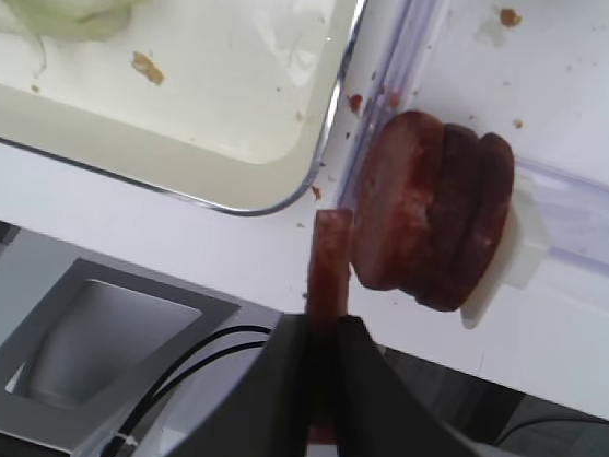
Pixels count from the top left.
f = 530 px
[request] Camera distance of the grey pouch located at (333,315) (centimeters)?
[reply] can't see any grey pouch
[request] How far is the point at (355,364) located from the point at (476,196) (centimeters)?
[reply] 7.6cm
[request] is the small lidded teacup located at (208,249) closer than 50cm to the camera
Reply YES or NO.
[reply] not in this picture
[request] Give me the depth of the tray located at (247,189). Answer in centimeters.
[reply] 20.1cm
